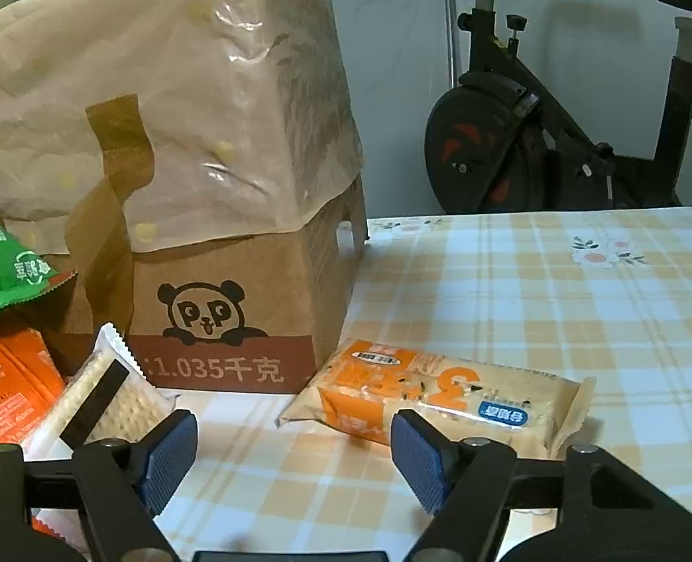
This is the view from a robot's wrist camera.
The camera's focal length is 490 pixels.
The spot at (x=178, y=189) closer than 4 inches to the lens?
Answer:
No
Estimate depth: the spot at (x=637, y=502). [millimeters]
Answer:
66 millimeters
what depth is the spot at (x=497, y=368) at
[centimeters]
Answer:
19.4 centimeters
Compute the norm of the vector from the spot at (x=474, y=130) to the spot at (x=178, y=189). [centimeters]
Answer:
124.3 centimeters
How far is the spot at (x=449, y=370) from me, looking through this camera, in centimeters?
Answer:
19.7 centimeters
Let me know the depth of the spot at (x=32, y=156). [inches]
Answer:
8.1 inches
